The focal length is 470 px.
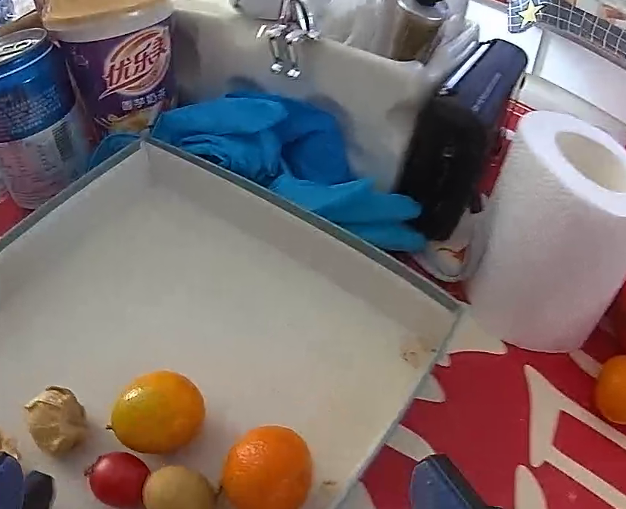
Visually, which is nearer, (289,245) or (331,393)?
(331,393)

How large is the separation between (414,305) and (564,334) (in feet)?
0.29

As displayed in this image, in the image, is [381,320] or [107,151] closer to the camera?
[381,320]

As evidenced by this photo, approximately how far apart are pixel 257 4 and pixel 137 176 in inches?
5.07

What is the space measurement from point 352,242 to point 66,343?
15.0 cm

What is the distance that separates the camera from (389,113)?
0.24 meters

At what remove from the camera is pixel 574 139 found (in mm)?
198

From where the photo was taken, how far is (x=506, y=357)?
8.95 inches

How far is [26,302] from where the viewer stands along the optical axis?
0.721ft

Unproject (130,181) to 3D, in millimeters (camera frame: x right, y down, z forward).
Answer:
(-111, -48, 272)

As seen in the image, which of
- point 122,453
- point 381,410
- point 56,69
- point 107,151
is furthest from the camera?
point 107,151

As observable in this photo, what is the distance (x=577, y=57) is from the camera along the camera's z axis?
47.76 inches

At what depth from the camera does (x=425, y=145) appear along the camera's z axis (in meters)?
0.24

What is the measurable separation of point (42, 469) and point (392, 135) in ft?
0.78

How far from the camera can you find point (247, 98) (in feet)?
0.84

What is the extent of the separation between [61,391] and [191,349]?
0.213ft

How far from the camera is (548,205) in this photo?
0.18 metres

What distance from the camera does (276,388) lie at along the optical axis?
20.2 cm

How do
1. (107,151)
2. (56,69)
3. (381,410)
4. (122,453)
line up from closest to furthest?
(122,453), (381,410), (56,69), (107,151)

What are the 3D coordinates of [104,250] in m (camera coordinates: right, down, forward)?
(-0.118, -0.004, 0.248)

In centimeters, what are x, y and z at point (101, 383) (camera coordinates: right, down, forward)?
(-9.6, 5.9, 19.3)

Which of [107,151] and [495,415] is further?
[107,151]

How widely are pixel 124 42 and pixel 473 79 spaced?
0.20 metres
